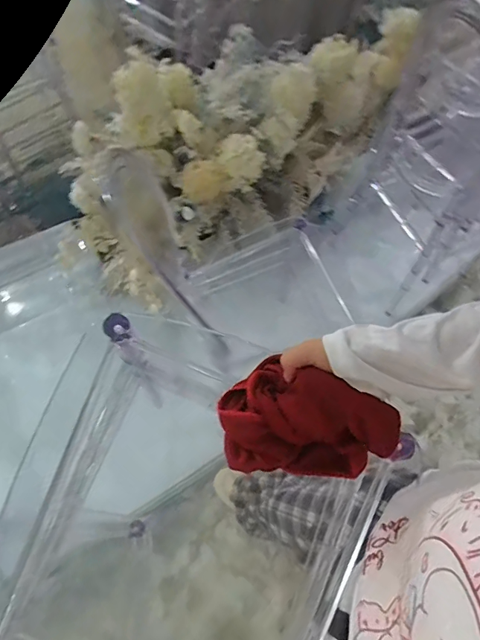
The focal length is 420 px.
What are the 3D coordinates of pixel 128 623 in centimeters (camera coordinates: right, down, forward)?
(-31.5, 85.7, 114.7)

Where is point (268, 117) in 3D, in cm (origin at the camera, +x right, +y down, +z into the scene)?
(9.2, -66.1, 140.2)

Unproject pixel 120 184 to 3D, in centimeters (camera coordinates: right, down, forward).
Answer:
(-37.7, -42.6, 132.9)

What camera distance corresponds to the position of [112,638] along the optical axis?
1.124 meters

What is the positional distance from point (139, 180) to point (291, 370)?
3.722ft

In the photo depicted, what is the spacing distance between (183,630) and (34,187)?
2.019 metres

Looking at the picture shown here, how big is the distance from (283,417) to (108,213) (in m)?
1.193

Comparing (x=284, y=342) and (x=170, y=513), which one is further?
(x=284, y=342)

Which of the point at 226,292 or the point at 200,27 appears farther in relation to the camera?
the point at 200,27

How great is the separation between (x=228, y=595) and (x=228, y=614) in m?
0.045

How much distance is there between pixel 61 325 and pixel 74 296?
4.48 inches

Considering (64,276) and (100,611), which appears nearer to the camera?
(100,611)

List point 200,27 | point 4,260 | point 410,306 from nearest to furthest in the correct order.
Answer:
point 410,306
point 4,260
point 200,27

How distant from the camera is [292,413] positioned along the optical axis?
38.4 cm

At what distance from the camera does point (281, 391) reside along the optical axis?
1.319 ft

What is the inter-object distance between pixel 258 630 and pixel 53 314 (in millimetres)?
1175

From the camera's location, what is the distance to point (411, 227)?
1287 millimetres

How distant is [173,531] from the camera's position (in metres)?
1.251

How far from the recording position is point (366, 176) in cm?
144.7

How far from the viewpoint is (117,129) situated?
4.798ft

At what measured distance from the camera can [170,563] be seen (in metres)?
1.225

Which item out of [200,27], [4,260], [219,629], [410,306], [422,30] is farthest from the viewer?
[200,27]

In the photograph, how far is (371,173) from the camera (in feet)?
4.659
